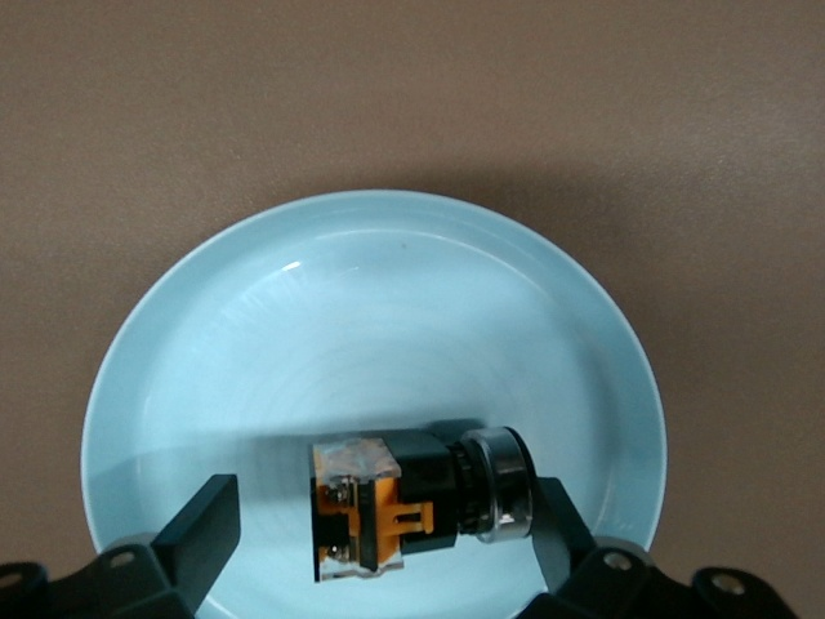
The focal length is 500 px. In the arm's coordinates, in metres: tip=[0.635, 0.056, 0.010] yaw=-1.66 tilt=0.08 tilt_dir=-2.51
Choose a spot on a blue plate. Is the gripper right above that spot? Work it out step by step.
Blue plate: at (356, 310)
Spot straight below the gripper: (385, 503)
Offset right in the image ≈ -0.008 m
Offset up in the image ≈ 0.064 m
Image right, in the arm's axes = (cos(yaw), sin(yaw)) = (cos(-1.66), sin(-1.66)) = (-0.089, -0.996)
Image up, in the arm's axes = (-sin(yaw), cos(yaw)) = (0.996, -0.089)
Move = offset right · image right + offset up · image up = -0.008 · (-0.089, -0.996) + 0.064 · (0.996, -0.089) = (0.064, 0.002) m
Target = tip + move = (0.635, 0.056) + (0.064, 0.002) = (0.699, 0.058) m
Length of the move = √(0.064² + 0.002²) = 0.064 m
Lined up (within 0.02 m)? 0.064 ≥ 0.02, so no
